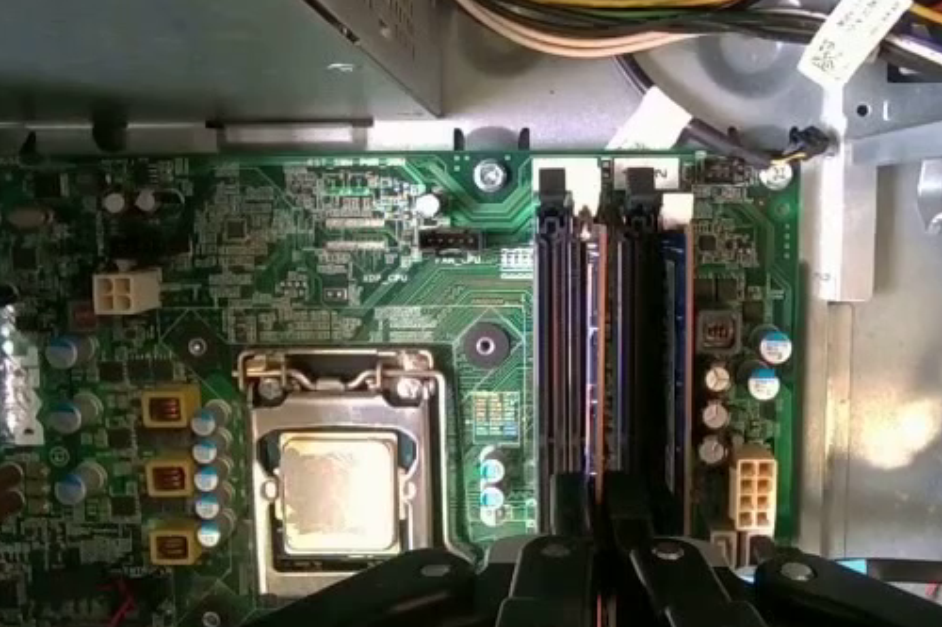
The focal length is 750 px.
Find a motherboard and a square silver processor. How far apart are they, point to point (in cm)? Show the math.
Motherboard: at (234, 377), depth ≈ 19.2 cm
Square silver processor: at (338, 479), depth ≈ 19.1 cm
Difference in the image plane ≈ 3.8 cm
Depth difference = 19.2 - 19.1 = 0.1 cm
Total distance = sqrt(difference in the image plane^2 + depth difference^2) = sqrt(3.8^2 + 0.1^2) = 3.8 cm
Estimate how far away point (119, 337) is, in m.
0.19
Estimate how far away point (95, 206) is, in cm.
18.9
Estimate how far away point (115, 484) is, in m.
0.20
